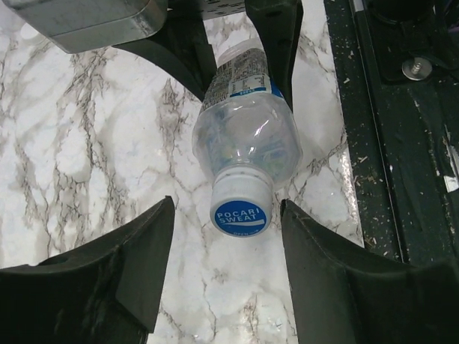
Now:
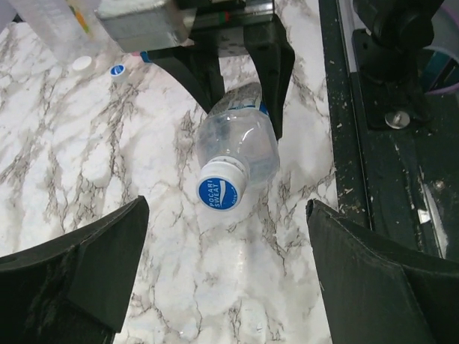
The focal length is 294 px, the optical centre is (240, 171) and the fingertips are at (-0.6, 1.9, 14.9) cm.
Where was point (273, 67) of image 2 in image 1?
[285, 36]
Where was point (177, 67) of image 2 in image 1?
[152, 49]
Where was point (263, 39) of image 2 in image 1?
[275, 1]
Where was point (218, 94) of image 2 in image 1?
[208, 70]
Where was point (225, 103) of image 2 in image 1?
[222, 84]
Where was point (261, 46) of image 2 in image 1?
[271, 11]
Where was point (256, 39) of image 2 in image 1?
[264, 2]
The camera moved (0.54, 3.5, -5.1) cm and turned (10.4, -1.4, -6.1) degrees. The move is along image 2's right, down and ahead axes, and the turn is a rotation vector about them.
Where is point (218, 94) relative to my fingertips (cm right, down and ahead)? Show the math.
Match in image 1: (208, 70)
Lens distortion: small
With the camera's turn undone = (208, 70) rotated by (-10.4, 1.4, 6.1) degrees = (224, 125)
Disparity in y = 125 − 94 = 31 px
Pixels from centre = 125 − 171 = -46 px
Depth = (focal length × move down − pixels from centre × move ahead) / disparity = (294 × 3.5 − (-46) × (-5.1)) / 31 = (1029 − 234.6) / 31 = 794.4 / 31 = 25.6 cm
Right of the camera = (x − centre x) × depth / focal length = (218 − 240) × 25.6 / 294 = -1.9 cm
Down from the camera = (y − centre y) × depth / focal length = (94 − 171) × 25.6 / 294 = -6.7 cm
Offset = (right, down, depth) − fingertips = (-1.9, -6.7, 25.6) − (-0.6, 1.9, 14.9) = (-1.3, -8.6, 10.7) cm
Would closing now pinch that exact spot? no
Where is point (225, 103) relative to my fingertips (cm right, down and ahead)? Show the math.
Match in image 1: (222, 84)
Lens distortion: small
With the camera's turn undone = (222, 84) rotated by (-10.4, 1.4, 6.1) degrees = (236, 139)
Disparity in y = 139 − 103 = 36 px
Pixels from centre = 139 − 171 = -32 px
Depth = (focal length × move down − pixels from centre × move ahead) / disparity = (294 × 3.5 − (-32) × (-5.1)) / 36 = (1029 − 163.2) / 36 = 865.8 / 36 = 24.0 cm
Right of the camera = (x − centre x) × depth / focal length = (225 − 240) × 24.0 / 294 = -1.2 cm
Down from the camera = (y − centre y) × depth / focal length = (103 − 171) × 24.0 / 294 = -5.6 cm
Offset = (right, down, depth) − fingertips = (-1.2, -5.6, 24.0) − (-0.6, 1.9, 14.9) = (-0.6, -7.5, 9.1) cm
Would closing now pinch that exact spot? no
